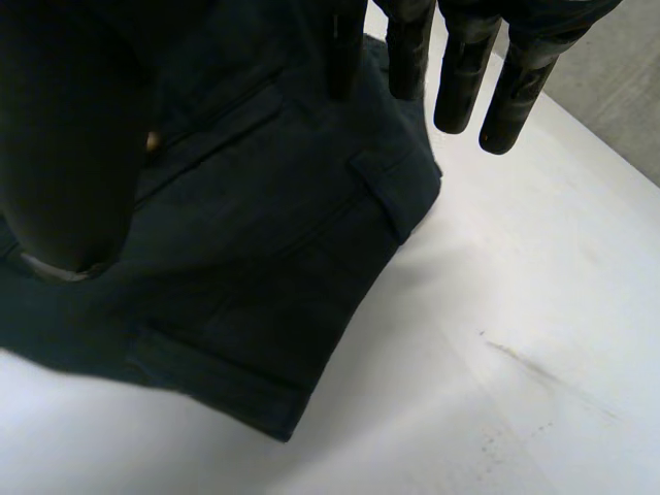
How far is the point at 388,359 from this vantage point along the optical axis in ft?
0.575

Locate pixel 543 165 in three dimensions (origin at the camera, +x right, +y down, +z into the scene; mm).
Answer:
(223, -81, 414)

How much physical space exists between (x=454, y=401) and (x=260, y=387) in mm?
86

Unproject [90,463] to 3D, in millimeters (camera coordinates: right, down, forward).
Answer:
(-64, 60, 110)

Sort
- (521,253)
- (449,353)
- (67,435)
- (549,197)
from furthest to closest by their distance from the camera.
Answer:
(549,197)
(521,253)
(449,353)
(67,435)

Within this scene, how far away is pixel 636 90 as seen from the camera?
561mm

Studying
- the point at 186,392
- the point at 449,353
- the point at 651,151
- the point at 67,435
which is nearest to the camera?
the point at 67,435

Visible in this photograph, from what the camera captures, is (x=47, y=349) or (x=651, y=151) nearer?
(x=47, y=349)

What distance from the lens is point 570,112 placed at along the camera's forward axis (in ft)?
2.064

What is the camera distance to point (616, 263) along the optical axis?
33.1 cm

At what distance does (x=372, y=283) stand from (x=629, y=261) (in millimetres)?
277

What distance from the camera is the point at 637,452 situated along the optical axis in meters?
0.198

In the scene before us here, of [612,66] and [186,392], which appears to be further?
[612,66]

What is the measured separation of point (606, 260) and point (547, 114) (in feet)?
1.021

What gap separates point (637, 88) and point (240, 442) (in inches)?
27.14

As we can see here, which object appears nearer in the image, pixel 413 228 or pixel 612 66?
pixel 413 228

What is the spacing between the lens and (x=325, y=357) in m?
0.159

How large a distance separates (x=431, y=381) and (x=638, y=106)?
603mm

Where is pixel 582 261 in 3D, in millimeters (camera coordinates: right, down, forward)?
(196, 13, 309)

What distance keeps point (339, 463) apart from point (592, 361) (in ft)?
0.579

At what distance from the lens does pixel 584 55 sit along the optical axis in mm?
605

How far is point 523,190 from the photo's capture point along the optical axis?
35.2 centimetres

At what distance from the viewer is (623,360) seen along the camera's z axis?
0.245 metres
